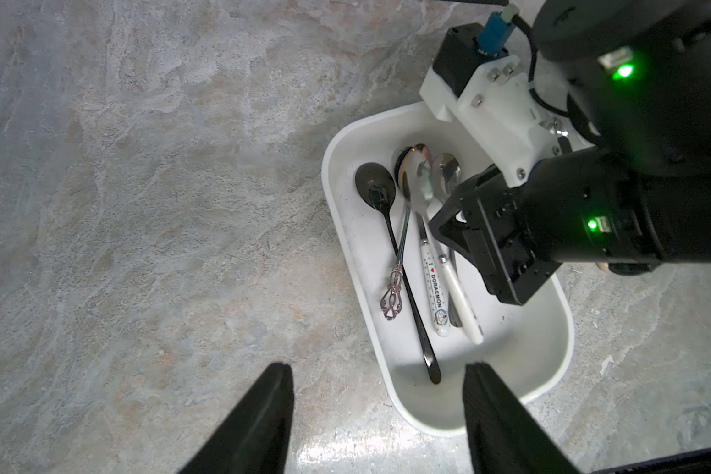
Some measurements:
For the fingertips to be even with the spoon @ (376, 188), the arm must advance 223 millimeters.
The lateral shift required before the jaws line up with the spoon @ (376, 188) is 3 millimeters to the left.
